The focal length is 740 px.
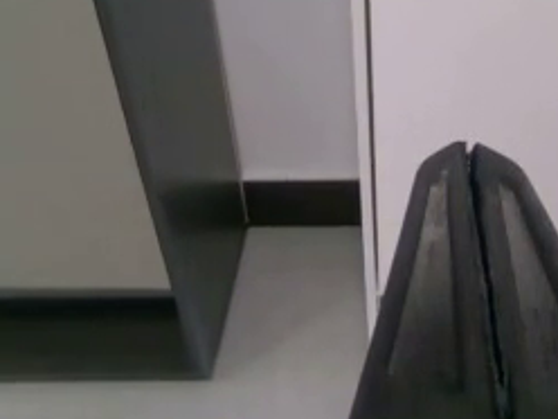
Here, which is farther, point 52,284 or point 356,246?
point 356,246

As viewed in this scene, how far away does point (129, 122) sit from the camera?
0.590 m

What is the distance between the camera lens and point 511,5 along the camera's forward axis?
48.6 cm

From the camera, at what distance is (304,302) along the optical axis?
2.826 ft

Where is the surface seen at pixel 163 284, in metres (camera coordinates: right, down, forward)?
(-0.103, 0.068, 0.700)

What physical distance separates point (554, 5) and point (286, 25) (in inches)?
14.58

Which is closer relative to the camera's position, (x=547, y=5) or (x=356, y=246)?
(x=547, y=5)

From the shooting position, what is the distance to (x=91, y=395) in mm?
802

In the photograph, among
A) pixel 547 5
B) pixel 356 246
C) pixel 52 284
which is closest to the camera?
pixel 547 5

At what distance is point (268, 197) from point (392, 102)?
0.419 meters

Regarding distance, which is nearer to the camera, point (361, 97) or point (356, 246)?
point (361, 97)

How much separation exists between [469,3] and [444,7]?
0.056 ft

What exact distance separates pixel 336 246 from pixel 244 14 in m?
0.296

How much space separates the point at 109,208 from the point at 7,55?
0.146m

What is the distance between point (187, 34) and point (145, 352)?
12.87 inches

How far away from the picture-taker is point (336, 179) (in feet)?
3.027

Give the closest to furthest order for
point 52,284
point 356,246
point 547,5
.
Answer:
1. point 547,5
2. point 52,284
3. point 356,246

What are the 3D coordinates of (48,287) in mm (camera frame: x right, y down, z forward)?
(-206, 70, 718)

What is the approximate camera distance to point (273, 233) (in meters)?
0.964

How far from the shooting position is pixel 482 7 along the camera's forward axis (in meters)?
0.490

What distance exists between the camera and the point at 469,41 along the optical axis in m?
0.508

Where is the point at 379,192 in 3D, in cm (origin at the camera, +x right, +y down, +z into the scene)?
(8.2, -1.4, 60.2)

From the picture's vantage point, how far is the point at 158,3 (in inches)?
24.61
